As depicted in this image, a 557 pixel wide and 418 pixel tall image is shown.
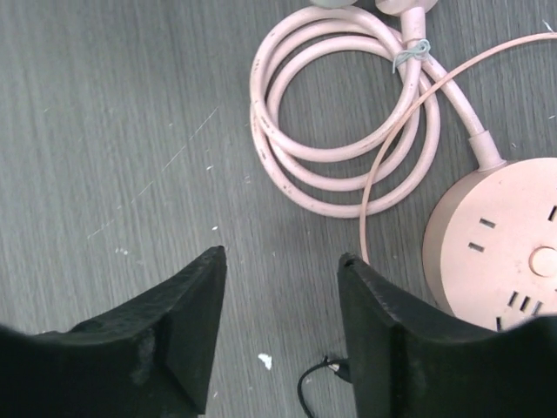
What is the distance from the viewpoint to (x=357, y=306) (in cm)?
10.5

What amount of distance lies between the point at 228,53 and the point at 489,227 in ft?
0.54

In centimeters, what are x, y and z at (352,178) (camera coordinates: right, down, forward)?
(4.1, -1.7, 20.6)

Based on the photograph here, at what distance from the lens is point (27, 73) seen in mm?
222

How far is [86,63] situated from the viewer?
21.9cm

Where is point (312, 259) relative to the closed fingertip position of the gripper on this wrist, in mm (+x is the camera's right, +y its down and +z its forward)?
(19, 9, 65)

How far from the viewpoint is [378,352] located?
82mm

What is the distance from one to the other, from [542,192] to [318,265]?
0.12 metres

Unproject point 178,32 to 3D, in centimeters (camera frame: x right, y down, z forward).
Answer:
(-5.6, -9.9, 21.4)

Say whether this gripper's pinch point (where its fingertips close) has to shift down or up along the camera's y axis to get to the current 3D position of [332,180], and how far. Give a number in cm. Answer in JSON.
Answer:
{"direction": "up", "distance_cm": 3.5}

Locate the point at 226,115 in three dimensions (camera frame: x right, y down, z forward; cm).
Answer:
(-2.9, -5.3, 21.4)

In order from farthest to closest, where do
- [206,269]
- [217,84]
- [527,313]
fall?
[217,84], [527,313], [206,269]

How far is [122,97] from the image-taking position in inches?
8.60

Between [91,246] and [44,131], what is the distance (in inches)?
2.85

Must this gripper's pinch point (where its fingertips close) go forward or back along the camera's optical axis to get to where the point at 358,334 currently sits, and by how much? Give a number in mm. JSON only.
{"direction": "back", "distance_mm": 46}

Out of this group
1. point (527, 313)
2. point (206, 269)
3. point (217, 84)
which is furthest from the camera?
point (217, 84)

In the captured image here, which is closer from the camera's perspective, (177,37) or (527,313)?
(527,313)

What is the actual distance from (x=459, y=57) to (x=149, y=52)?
0.17 meters

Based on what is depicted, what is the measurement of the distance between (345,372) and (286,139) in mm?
134

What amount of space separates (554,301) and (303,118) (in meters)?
0.16

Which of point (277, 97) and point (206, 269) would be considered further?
point (277, 97)

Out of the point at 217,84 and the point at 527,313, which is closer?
the point at 527,313

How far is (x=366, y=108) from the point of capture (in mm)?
207

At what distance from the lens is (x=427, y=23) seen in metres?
0.20

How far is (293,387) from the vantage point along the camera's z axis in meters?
0.22

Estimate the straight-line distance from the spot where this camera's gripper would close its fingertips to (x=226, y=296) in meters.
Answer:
0.08

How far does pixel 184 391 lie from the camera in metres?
0.09
